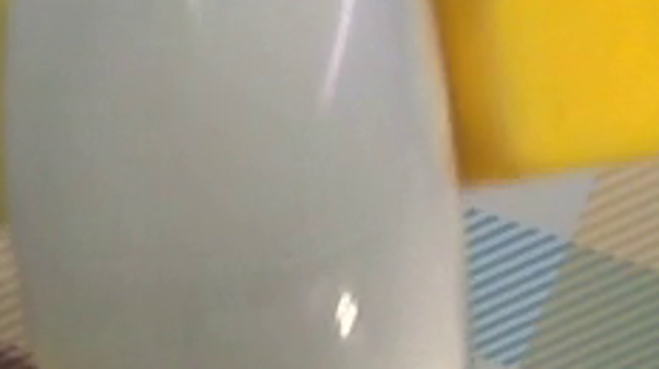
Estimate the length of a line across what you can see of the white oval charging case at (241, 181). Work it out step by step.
Real span ≈ 3.0 cm
Opposite edges: (11, 212), (451, 153)
Span in pixels = √((451 − 11)² + (212 − 153)²) = 444 px
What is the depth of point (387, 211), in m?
0.07
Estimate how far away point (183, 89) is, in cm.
6.8
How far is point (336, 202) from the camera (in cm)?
6.7
